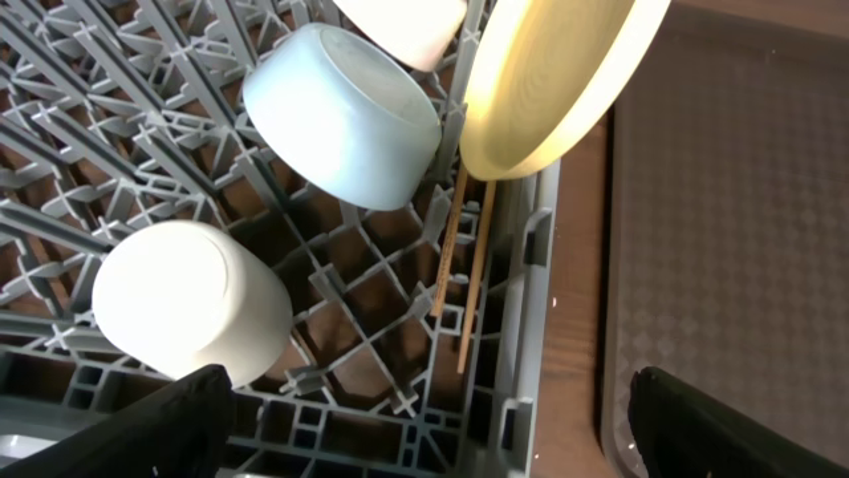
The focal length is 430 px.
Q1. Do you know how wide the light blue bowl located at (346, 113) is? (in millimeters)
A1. Probably around 102 mm.

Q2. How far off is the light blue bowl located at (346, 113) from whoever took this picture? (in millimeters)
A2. The camera is 209 mm from the light blue bowl located at (346, 113).

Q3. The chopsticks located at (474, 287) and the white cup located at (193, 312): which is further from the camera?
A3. The farther one is the chopsticks.

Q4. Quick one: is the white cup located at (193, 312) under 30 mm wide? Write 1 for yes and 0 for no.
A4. 0

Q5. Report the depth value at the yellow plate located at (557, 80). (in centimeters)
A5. 25.6 cm.

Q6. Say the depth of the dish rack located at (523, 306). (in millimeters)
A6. Roughly 221 mm from the viewpoint.

